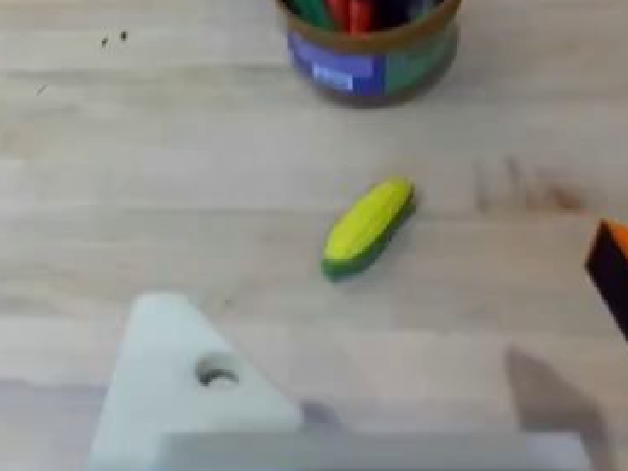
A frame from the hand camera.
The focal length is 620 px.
The direct distance between the surface at (x=405, y=250) and the surface at (x=482, y=292) works out to 2.4 inches.
The surface at (x=43, y=91) sits 21.5 inches from the camera.
As the crow flies, the surface at (x=345, y=297) to the surface at (x=622, y=219) is 7.8 inches.
The distance between the lens and the surface at (x=405, y=250) is 17.5 inches.
The camera sees the surface at (x=622, y=219) at a depth of 17.0 inches.
Going straight from the surface at (x=43, y=91) to the surface at (x=253, y=149) covers 8.2 inches.
